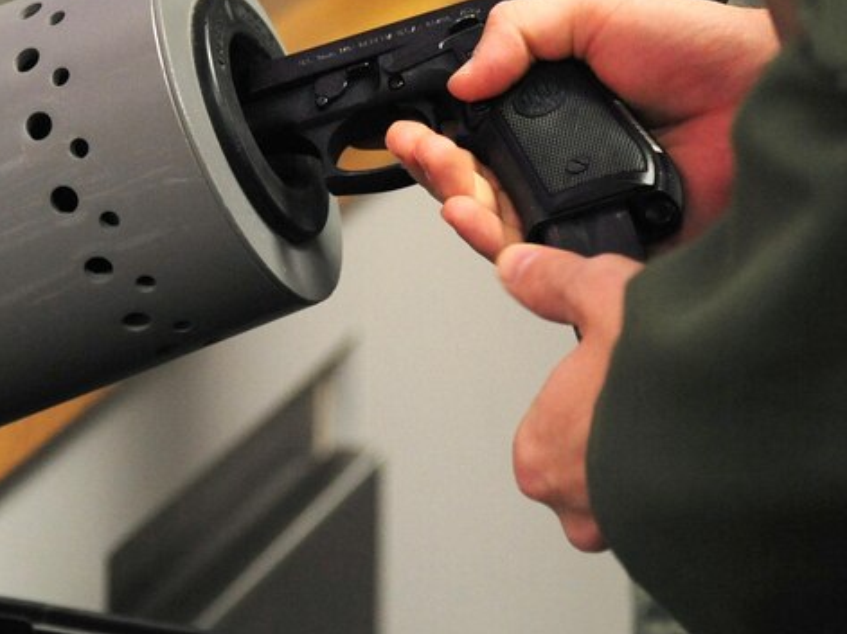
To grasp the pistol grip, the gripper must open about 5.3 cm.
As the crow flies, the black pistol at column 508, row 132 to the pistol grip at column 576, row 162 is 3.0 cm.
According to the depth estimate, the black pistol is 93.7 cm from the camera.
